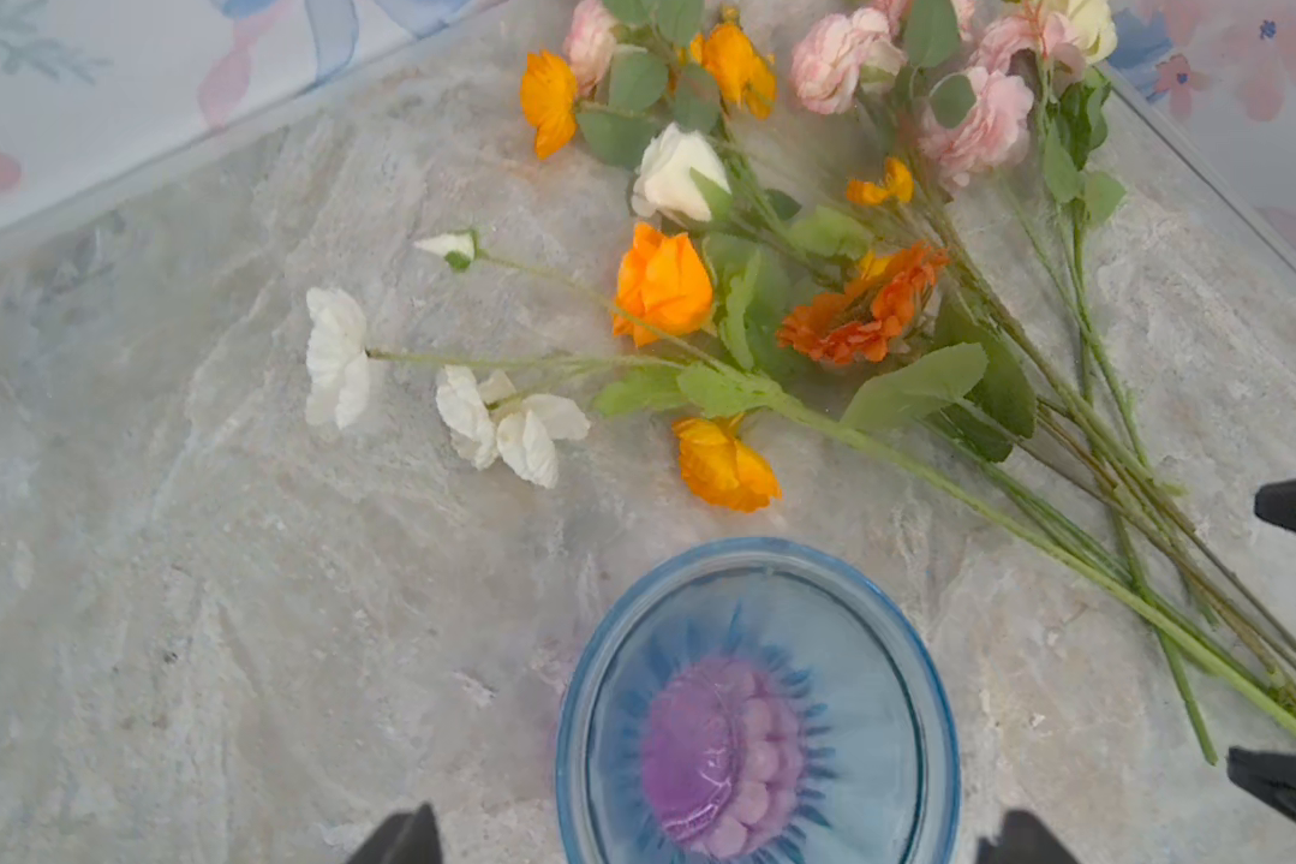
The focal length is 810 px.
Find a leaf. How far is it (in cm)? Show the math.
Position in the image: (941, 376)
Opposite edges: (841, 421), (986, 357)
Apparent size = sqrt((986 - 841)^2 + (421 - 357)^2) = 158 px
Real size ≈ 8.4 cm
Distance = focal length * real size / apparent size = 810 * 8.4 / 158 = 43.1 cm
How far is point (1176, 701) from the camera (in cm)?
45.0
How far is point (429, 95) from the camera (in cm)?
51.1
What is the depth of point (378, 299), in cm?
45.7
